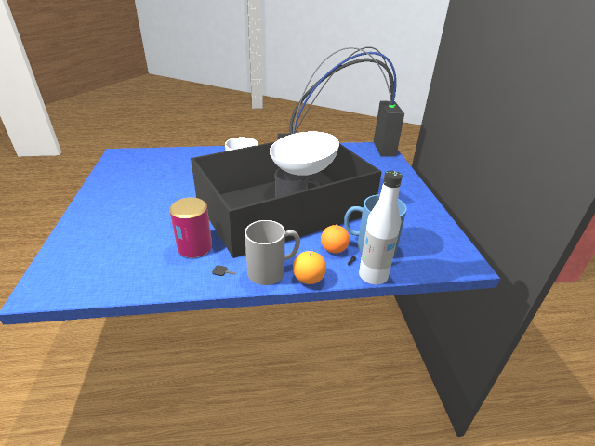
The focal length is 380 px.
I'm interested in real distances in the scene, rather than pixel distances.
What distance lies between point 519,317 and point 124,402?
120.0 centimetres

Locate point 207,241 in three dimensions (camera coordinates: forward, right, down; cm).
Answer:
(80.0, -19.0, 3.8)

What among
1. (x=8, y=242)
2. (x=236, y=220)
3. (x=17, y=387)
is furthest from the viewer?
(x=8, y=242)

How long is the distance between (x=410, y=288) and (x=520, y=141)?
1.386 ft

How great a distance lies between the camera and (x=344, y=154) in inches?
39.30

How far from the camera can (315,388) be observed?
1.300 m

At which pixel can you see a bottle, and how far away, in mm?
(382, 232), 680 mm

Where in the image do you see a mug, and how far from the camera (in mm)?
(267,255), 699 mm

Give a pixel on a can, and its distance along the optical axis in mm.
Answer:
[191,227], 753 mm

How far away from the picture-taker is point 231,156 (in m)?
0.964

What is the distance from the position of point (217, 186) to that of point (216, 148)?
305 millimetres

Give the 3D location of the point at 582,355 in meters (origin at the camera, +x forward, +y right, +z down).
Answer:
(1.443, 1.086, 0.505)

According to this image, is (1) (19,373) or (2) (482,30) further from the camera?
(1) (19,373)

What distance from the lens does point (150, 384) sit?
1.296 metres

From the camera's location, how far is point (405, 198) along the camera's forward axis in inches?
40.40

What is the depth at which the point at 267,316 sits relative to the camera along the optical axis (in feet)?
5.089

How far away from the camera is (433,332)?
1.308m

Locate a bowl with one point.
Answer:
[304,152]

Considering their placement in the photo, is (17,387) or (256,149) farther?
(17,387)

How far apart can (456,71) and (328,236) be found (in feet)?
2.209

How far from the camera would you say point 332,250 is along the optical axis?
31.72 inches
